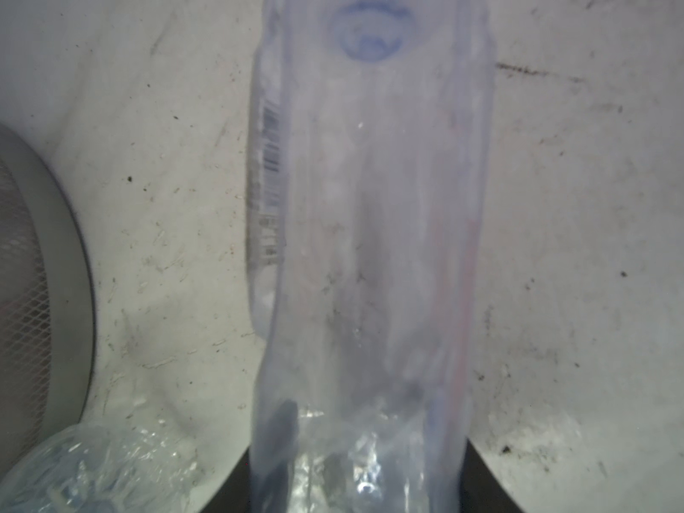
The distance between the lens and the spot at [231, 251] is 13 centimetres.
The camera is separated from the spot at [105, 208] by 15 centimetres.
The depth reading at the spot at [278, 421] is 9 centimetres.
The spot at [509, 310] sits 10 centimetres from the camera.
